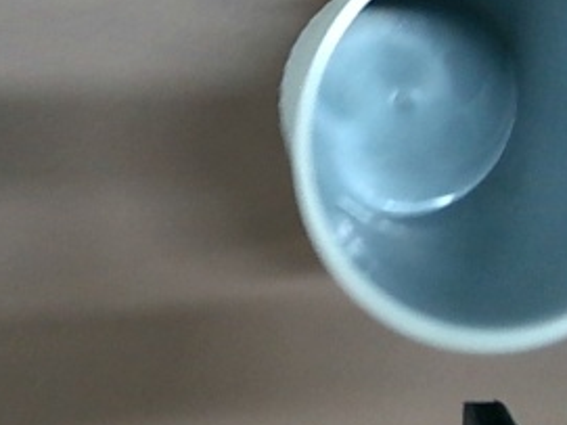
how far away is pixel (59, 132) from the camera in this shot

24.6 cm

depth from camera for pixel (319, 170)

23.1 cm

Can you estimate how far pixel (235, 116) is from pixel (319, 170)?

3.5 cm

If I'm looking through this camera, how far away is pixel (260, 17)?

24.2 cm

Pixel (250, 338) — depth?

26.5 cm

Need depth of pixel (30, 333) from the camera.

26.0 cm

